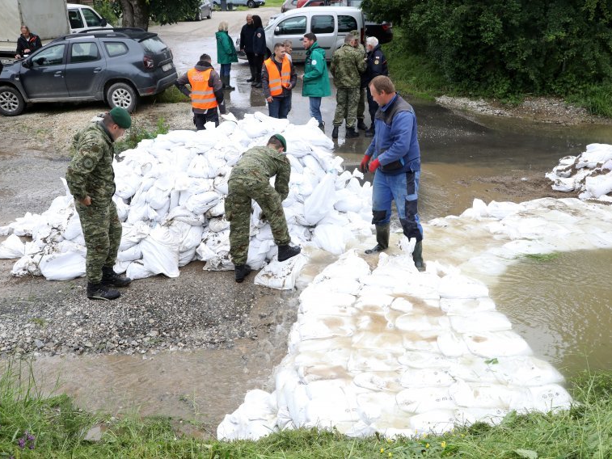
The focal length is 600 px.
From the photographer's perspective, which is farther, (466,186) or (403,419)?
(466,186)

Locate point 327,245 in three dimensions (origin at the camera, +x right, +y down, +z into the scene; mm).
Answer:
(222, 160, 6100)

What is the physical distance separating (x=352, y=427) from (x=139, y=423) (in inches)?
54.7

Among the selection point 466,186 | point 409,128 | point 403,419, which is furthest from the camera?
point 466,186

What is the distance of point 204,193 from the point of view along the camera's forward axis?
625cm

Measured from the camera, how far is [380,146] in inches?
218

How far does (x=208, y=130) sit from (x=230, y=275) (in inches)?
82.3

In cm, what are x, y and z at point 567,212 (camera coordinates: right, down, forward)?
(302, -19, 691)

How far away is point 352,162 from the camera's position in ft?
29.9

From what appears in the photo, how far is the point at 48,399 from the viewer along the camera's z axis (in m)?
3.96

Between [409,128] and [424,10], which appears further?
[424,10]

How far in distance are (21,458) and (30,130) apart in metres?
9.43

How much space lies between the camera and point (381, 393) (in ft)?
12.6

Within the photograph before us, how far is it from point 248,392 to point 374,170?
2294mm

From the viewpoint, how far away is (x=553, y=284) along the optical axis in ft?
17.5

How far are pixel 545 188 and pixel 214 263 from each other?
4.78 meters

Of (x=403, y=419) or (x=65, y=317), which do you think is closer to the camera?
(x=403, y=419)

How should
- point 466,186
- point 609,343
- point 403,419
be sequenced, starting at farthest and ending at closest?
1. point 466,186
2. point 609,343
3. point 403,419

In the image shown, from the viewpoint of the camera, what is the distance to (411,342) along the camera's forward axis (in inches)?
172

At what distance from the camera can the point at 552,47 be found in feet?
40.3

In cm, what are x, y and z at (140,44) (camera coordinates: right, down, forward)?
(-314, -350, 1138)

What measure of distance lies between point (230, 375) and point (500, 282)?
2545 mm

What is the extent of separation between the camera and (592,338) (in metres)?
4.52
